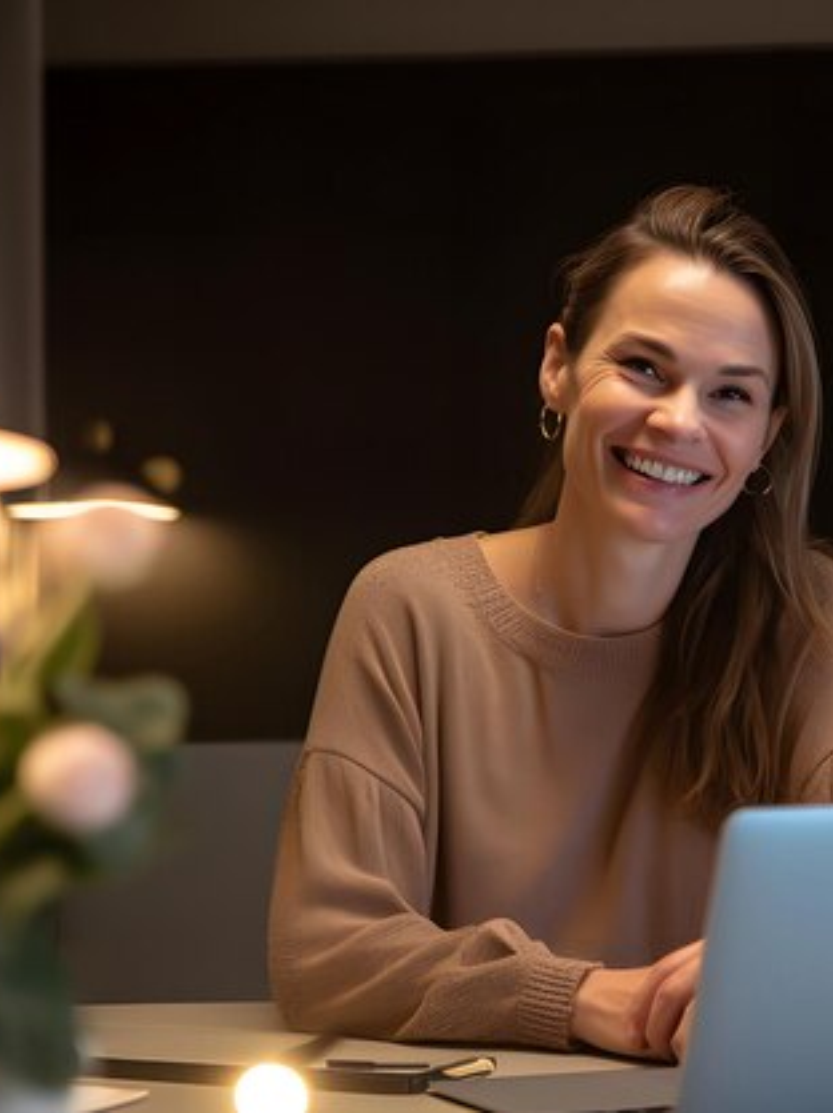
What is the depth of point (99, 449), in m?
4.01
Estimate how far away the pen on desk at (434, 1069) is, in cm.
130.7
